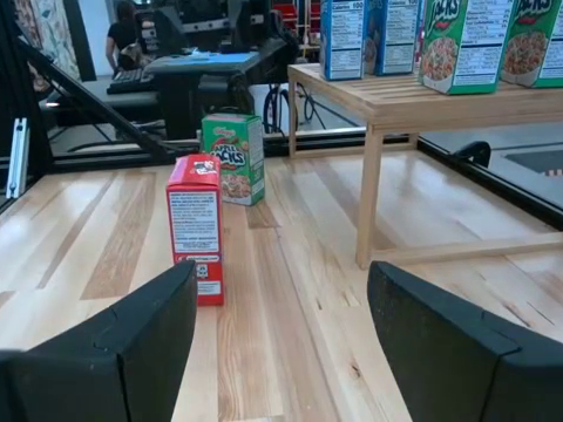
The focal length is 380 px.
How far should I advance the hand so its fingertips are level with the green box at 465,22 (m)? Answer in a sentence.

The axial distance from the jaws to the green box at 465,22 is 0.248 m.

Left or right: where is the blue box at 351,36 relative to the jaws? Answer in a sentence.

To center on the blue box at 351,36, the arm must translate right.

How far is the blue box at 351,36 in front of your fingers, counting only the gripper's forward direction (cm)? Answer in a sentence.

Ignoring sideways offset, the blue box at 351,36 is ahead of the fingertips along the gripper's axis by 38.6 cm.

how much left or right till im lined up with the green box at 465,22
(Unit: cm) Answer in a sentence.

I need to move sideways to line up with the green box at 465,22, and the move is 16.5 cm right.

